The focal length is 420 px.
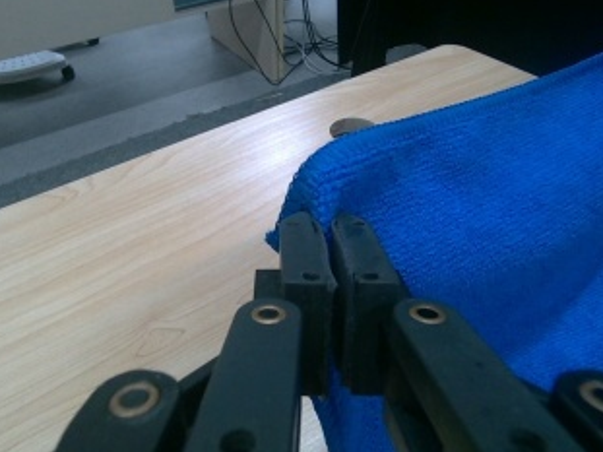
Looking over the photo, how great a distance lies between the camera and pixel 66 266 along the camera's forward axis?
291 millimetres

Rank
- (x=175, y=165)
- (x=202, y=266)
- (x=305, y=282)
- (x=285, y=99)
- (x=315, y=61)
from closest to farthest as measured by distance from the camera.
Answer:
(x=305, y=282) → (x=202, y=266) → (x=175, y=165) → (x=285, y=99) → (x=315, y=61)

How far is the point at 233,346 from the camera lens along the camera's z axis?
0.062m

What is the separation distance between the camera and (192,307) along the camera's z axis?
10.67 inches

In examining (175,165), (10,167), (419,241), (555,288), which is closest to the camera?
(419,241)

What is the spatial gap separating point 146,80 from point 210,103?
334 millimetres

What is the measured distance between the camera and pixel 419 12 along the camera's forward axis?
1.528 metres

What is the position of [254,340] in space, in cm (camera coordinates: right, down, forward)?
(-0.7, 1.8, 6.4)

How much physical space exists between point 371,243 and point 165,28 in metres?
2.251

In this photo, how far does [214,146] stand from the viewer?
393 millimetres

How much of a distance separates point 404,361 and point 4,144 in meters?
1.653

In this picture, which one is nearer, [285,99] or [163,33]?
[285,99]

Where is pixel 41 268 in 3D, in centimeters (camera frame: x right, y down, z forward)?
(-18.6, 3.1, 28.9)

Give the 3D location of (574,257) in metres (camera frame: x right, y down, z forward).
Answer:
(0.107, 0.012, 0.171)

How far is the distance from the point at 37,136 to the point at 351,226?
159.6 cm

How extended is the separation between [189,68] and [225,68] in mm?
154

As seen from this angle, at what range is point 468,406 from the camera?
0.170ft

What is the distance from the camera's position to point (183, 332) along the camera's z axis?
0.848 ft

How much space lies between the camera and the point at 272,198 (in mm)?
346

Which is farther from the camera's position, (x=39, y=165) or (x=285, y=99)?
(x=285, y=99)

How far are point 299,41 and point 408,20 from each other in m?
0.556

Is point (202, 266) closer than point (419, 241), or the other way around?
point (419, 241)

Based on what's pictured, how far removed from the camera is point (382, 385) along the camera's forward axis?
0.079m
